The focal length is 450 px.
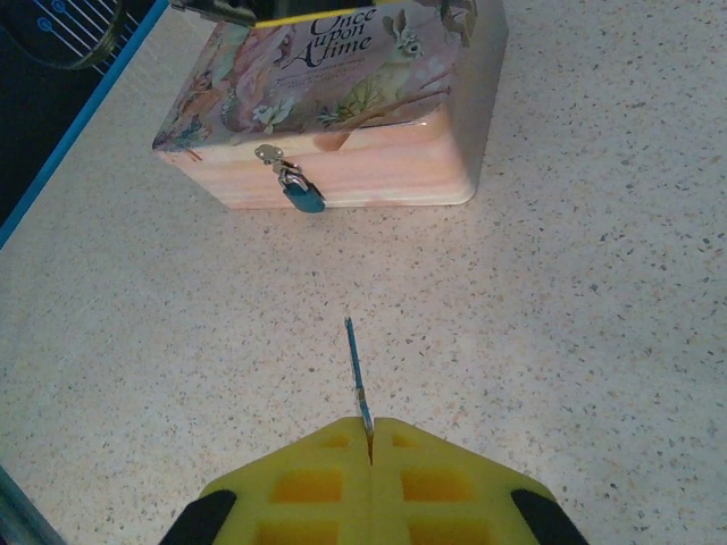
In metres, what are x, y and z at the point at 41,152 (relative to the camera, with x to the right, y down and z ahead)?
(-0.505, -0.194, 0.686)

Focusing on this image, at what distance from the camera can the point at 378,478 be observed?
67mm

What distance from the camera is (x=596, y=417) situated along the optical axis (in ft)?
0.71

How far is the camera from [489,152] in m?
0.31

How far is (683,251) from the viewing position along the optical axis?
9.14 inches

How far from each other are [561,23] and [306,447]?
0.38 m

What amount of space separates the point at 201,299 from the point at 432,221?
0.21m

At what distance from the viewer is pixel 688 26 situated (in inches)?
11.28

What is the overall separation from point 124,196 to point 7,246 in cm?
22.9

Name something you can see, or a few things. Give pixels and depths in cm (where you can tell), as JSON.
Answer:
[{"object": "padlock", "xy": [303, 196], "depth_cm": 32.7}, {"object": "key", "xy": [354, 368]}, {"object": "hasp", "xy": [270, 154], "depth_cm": 29.9}]

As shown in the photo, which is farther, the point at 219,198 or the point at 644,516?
the point at 219,198

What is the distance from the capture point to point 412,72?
0.834 feet

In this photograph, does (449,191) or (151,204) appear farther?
(151,204)

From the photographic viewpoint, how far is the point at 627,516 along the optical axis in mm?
197

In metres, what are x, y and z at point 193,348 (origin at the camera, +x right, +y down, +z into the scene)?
(-0.139, 0.058, 0.360)

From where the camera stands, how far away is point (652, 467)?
200 mm

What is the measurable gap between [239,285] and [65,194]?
0.39 meters

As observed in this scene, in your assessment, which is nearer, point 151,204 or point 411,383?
point 411,383
